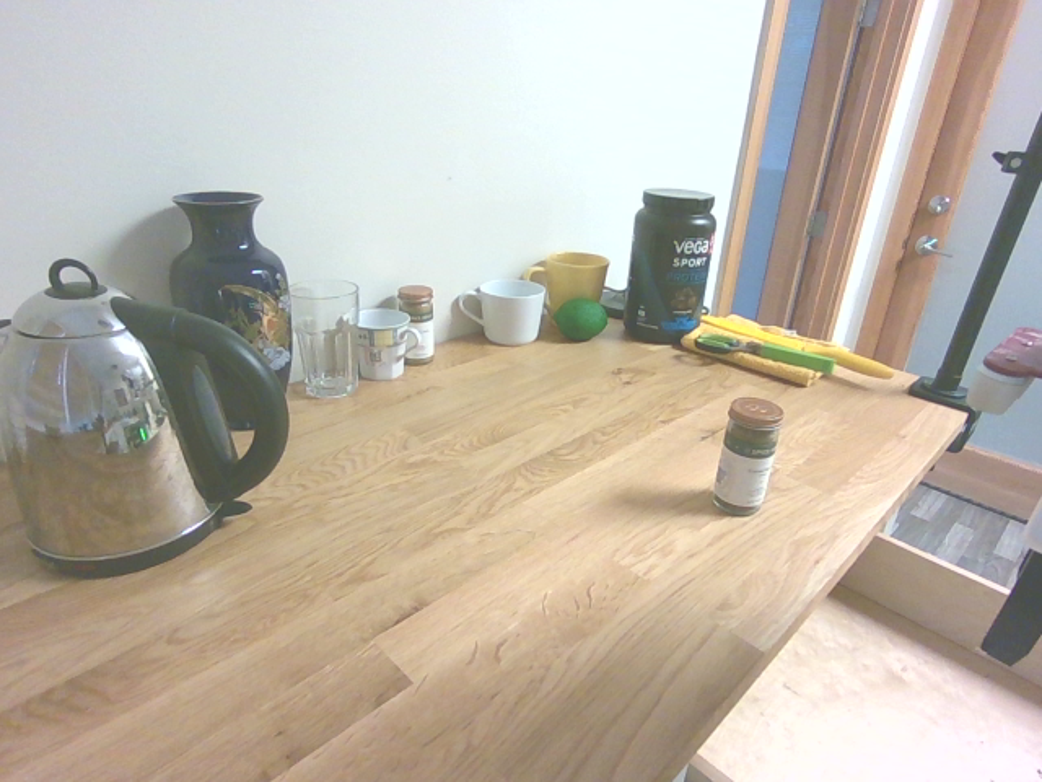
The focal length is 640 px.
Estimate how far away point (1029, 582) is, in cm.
35.1
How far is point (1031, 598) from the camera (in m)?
0.354
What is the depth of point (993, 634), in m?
0.379
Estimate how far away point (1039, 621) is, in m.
0.356
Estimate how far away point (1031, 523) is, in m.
0.309
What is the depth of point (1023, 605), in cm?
35.9
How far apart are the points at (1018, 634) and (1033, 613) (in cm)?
1.9
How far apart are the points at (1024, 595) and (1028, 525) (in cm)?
7.5
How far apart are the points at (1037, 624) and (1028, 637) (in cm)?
1.2
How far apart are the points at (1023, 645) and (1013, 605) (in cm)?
2.8
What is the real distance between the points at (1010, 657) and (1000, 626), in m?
0.021
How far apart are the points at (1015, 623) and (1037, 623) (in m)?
0.011
